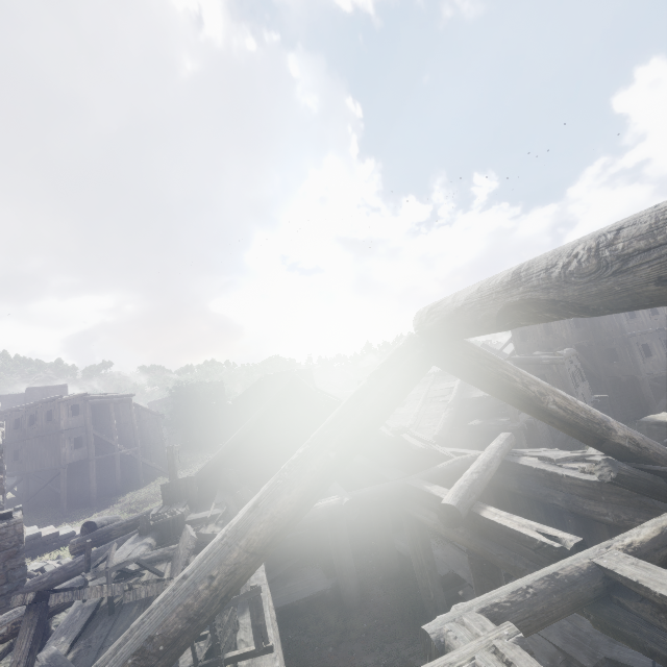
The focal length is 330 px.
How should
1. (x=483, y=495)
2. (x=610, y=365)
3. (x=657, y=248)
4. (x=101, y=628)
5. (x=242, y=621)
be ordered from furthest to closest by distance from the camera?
(x=610, y=365), (x=483, y=495), (x=101, y=628), (x=242, y=621), (x=657, y=248)

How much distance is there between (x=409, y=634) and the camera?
7.81m

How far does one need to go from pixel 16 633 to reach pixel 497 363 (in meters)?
8.87

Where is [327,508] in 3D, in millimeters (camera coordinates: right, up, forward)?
(-129, -3918, 7484)

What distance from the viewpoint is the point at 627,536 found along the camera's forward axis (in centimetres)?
416

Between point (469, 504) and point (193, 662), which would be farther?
point (469, 504)

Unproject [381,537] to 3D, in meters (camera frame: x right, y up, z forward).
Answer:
(1.49, -6.26, 10.25)

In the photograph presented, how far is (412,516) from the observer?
26.1 ft

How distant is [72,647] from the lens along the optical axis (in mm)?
4297

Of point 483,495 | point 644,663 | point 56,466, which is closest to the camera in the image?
point 644,663

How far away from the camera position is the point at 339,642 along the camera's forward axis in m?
8.02

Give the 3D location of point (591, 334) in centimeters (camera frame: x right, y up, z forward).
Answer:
(1889, -4, 2442)

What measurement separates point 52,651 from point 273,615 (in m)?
2.59

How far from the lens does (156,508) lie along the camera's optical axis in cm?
1025

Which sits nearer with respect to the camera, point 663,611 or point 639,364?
point 663,611

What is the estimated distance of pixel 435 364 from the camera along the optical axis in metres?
3.71

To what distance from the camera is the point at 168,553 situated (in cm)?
651

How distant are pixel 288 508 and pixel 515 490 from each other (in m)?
7.47

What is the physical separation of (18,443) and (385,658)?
3687 cm

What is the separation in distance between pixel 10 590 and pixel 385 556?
39.3 feet

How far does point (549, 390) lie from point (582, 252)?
270 centimetres

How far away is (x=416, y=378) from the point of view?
344 cm
